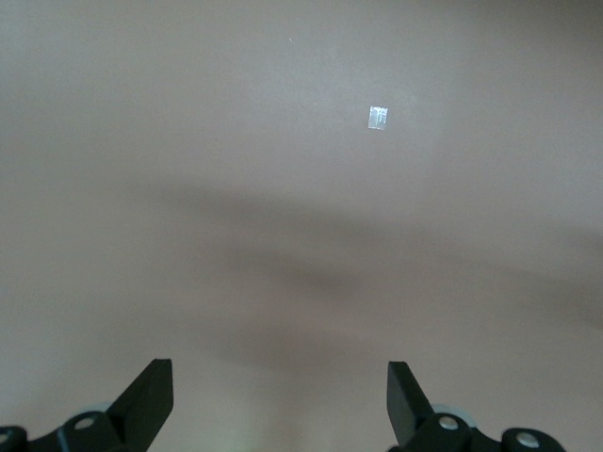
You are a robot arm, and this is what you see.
### What is the true 3D distance from point <551, 246> to the small tape scrap at <377, 119>? I need it in inches. Answer in a sentence.
My estimate is 13.2 inches.

### Tell me the distance between the camera and point <274, 17>. I need it in inches. Answer in a sentence.
The depth is 19.2 inches.

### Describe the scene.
A plain, pale grey-beige surface fills most of the view, with soft shadows across it. A small, shiny, pale rectangular scrap lies on it, right of centre near the top. Black gripper jaws reach in from the bottom corners.

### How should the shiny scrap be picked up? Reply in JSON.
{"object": "shiny scrap", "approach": "from above, close to the surface", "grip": "pinch lightly by opposite edges", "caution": "it looks thin and may be stuck down, so lift an edge first"}

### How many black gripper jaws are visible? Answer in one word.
Two

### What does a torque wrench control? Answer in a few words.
How tightly a fastener is turned

